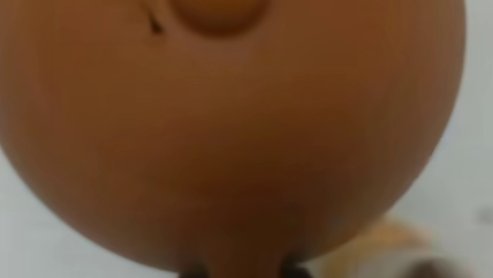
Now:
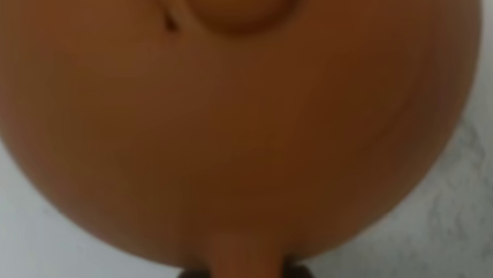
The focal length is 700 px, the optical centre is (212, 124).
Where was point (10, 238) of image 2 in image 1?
out of view
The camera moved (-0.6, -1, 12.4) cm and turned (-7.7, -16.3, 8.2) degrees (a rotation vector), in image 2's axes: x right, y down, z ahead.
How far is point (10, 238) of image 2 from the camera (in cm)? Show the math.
Match in image 1: out of view, so can't triangulate
Estimated depth: about 16.2 cm
